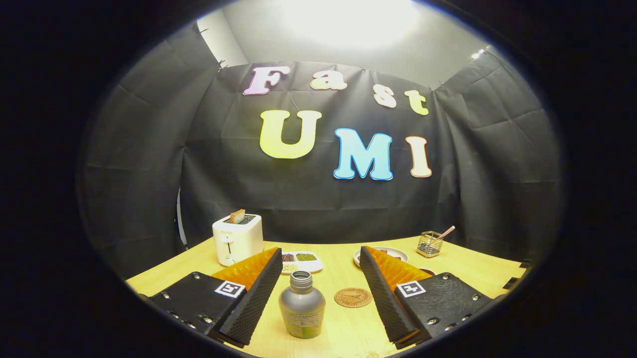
Quick one: depth of the small grey bottle near (301, 305)?
[1] 6.7 centimetres
[2] 14.6 centimetres
[2] 14.6 centimetres

Quick one: depth of the round cork coaster near (353, 297)?
[1] 72.3 centimetres
[2] 29.0 centimetres
[3] 45.8 centimetres
[2] 29.0 centimetres

Quick one: depth of the white toaster near (237, 239)?
[1] 19.1 centimetres
[2] 70.2 centimetres
[3] 36.6 centimetres
[4] 134.4 centimetres
[3] 36.6 centimetres

Quick one: depth of point (455, 201)?
[1] 31.8 centimetres
[2] 126.6 centimetres
[3] 79.8 centimetres
[4] 50.4 centimetres
[3] 79.8 centimetres

Quick one: depth of point (346, 262)?
[1] 167.4 centimetres
[2] 74.4 centimetres
[3] 49.6 centimetres
[4] 111.6 centimetres
[3] 49.6 centimetres

Quick one: depth of point (324, 130)?
[1] 77.0 centimetres
[2] 40.9 centimetres
[3] 21.7 centimetres
[1] 77.0 centimetres

For point (232, 161) and the white plate near (400, 254), whose distance to the camera is larger?
[1] point (232, 161)
[2] the white plate near (400, 254)
[1] point (232, 161)

What's the range from the camera to point (334, 166)?
[1] 75.9 centimetres
[2] 147.1 centimetres
[3] 285.4 centimetres
[4] 39.1 centimetres
[1] 75.9 centimetres

